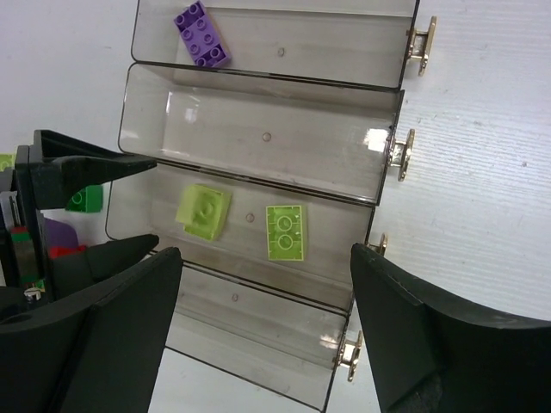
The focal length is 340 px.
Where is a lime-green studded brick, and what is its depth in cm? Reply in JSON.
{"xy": [286, 221], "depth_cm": 29.4}
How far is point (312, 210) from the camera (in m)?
0.311
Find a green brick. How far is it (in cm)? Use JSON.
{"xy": [87, 201], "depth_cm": 36.1}
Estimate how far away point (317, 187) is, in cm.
30.8
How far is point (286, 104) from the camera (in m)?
0.312
